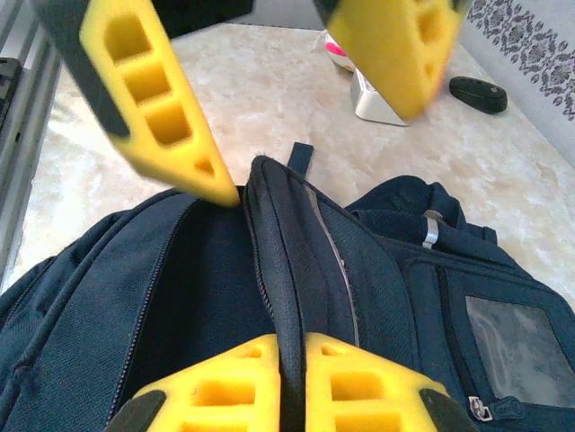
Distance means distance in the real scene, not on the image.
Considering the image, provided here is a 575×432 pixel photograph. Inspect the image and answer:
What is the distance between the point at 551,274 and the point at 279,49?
0.495 m

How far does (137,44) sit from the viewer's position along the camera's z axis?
9.3cm

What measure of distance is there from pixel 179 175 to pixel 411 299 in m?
0.214

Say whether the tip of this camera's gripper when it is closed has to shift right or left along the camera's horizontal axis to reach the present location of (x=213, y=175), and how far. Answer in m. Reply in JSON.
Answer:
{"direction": "left", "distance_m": 0.023}

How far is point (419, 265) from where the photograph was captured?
0.282 m

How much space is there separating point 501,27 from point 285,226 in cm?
74.3

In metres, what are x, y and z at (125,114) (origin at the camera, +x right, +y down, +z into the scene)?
(-0.042, -0.027, 0.091)

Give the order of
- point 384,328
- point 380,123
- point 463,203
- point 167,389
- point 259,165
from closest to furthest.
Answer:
point 167,389, point 259,165, point 384,328, point 463,203, point 380,123

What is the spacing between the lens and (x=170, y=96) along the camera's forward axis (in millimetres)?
94

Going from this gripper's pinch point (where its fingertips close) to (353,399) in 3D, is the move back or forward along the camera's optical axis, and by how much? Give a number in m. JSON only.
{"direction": "back", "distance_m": 0.021}

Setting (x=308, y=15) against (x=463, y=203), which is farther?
(x=308, y=15)

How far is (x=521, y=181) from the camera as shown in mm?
483

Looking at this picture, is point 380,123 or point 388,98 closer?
point 388,98

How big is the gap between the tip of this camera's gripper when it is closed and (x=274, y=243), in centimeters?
3.1

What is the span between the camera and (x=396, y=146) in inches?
18.81

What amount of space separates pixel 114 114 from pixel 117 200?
0.928 feet

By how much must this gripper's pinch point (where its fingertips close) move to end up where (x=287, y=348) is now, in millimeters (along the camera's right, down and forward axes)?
(-1, -7, -16)

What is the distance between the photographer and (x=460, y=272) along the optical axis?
0.292 m

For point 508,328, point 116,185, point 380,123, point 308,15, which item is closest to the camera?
point 508,328

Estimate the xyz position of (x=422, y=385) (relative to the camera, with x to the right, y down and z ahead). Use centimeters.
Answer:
(2.5, 3.1, 6.5)

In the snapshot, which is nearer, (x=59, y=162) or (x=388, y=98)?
(x=388, y=98)

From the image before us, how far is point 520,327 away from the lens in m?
0.274

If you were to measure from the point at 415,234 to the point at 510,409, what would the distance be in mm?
142

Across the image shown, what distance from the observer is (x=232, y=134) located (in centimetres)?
43.3

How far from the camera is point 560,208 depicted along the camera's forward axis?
0.463m

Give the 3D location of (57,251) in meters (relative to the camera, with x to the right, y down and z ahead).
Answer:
(-0.199, 0.027, 0.304)

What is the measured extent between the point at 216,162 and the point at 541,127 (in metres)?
0.660
